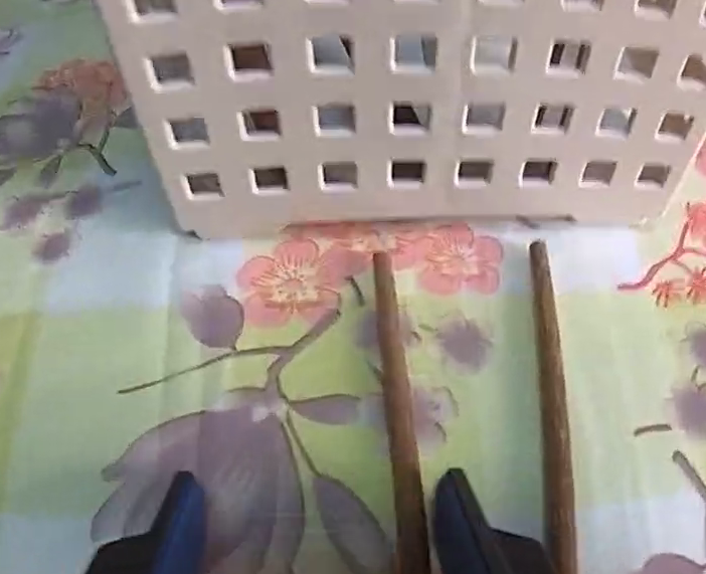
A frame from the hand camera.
Given 110mm, is the point at (x=508, y=399) nearer the camera than that?
A) No
B) Yes
Answer: A) No
Measure the point at (x=514, y=446) to the point at (x=260, y=352), straight line.
A) 35mm
B) 64mm
Answer: B) 64mm
Depth to the point at (x=514, y=446), please.
A) 135mm
B) 233mm
C) 403mm
Answer: A) 135mm
Where along the depth axis is the point at (x=366, y=441), counting from the camera?
A) 136mm
B) 226mm
Answer: A) 136mm
how far the point at (x=508, y=399) from the point at (x=634, y=265)
A) 177mm
B) 34mm
C) 59mm
D) 102mm
Answer: C) 59mm
Depth to the point at (x=260, y=352), please.
A) 150mm
B) 332mm
C) 494mm
D) 223mm
Answer: A) 150mm
does the camera sit more than 220mm from the point at (x=634, y=265)
A) Yes
B) No
Answer: B) No
What's the straight distance from the point at (x=366, y=441) over to the point at (x=552, y=372)?
A) 47mm
B) 24mm
C) 185mm
D) 94mm
Answer: A) 47mm
